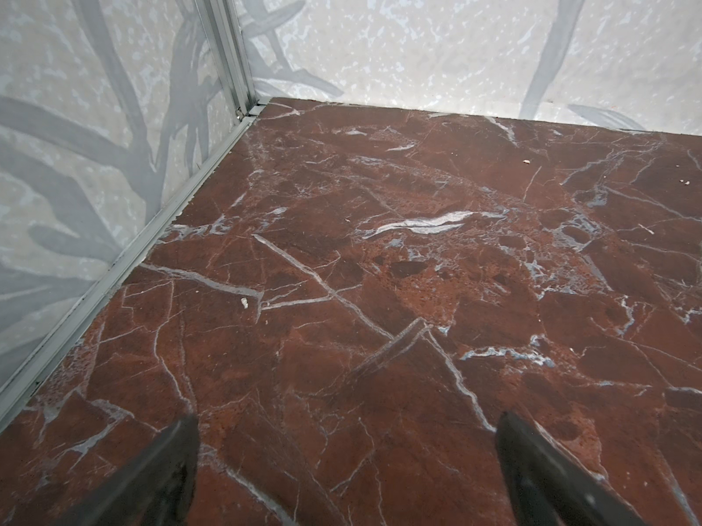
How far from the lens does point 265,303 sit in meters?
0.21

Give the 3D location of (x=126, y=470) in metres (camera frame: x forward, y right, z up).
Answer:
(0.071, -0.054, -0.047)

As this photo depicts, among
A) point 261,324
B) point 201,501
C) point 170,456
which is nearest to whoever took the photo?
point 170,456

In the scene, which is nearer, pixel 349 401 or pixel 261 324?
pixel 349 401

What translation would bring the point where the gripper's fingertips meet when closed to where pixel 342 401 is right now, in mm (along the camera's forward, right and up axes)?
(74, -5, -24)

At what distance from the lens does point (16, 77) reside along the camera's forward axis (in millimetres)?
207

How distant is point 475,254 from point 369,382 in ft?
0.41

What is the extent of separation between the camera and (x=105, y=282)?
28.5 cm

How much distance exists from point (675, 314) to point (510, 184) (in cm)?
14.6

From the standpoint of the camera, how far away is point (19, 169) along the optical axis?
0.22m

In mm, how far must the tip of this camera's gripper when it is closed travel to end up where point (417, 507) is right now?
81

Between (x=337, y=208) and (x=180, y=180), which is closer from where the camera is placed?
(x=337, y=208)

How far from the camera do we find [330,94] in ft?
1.37

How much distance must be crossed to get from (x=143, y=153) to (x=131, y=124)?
0.090 feet

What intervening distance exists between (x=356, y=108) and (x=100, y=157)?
0.28 m

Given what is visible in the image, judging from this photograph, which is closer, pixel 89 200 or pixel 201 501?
pixel 201 501

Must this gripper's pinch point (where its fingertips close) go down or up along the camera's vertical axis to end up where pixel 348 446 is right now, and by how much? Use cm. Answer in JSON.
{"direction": "down", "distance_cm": 4.1}

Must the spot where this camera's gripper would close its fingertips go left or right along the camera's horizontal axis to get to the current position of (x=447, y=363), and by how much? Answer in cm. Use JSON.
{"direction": "right", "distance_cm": 5.9}

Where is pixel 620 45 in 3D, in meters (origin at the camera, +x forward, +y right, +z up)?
(0.313, 0.286, 0.216)

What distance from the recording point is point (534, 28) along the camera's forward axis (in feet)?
1.05

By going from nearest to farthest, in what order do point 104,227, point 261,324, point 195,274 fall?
point 261,324 → point 195,274 → point 104,227

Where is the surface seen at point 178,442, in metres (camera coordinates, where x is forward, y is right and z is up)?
(0.084, -0.049, -0.048)

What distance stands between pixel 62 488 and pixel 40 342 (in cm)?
15.7

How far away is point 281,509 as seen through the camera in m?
0.14

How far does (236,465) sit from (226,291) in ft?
0.35

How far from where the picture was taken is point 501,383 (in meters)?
0.17

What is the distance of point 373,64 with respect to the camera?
377 millimetres
